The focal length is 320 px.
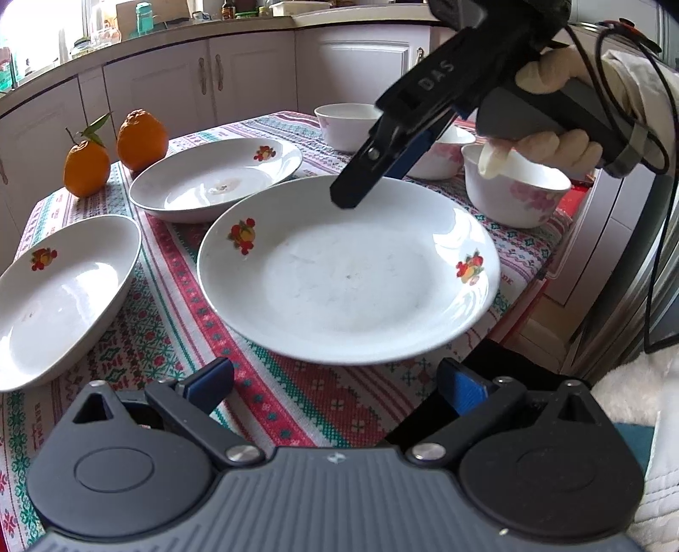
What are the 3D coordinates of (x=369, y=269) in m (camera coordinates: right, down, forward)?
(0.021, -0.010, 0.206)

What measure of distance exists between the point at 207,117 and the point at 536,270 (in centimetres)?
115.7

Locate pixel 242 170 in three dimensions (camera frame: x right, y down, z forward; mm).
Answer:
(-109, -135, 341)

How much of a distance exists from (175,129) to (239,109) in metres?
0.27

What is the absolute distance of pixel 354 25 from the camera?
779 mm

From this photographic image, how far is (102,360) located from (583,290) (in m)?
1.01

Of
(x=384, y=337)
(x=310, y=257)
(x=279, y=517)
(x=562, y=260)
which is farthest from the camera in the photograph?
(x=562, y=260)

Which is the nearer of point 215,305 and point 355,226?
point 215,305

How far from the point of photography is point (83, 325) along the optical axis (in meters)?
0.17

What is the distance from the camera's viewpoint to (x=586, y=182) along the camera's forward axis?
1.345 ft

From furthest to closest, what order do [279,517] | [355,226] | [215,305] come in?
[355,226]
[215,305]
[279,517]

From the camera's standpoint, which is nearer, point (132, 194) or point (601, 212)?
point (132, 194)

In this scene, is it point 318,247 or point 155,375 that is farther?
point 318,247

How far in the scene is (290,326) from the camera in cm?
16.9

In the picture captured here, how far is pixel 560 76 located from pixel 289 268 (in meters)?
0.21

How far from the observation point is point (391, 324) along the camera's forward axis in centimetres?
17.2

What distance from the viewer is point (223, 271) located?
0.594 ft

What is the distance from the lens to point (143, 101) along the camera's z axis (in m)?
0.77

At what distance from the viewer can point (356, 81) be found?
922mm

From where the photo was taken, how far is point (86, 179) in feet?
1.04

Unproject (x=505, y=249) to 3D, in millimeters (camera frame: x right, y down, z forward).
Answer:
(138, -30, 233)

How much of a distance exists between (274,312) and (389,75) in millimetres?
947
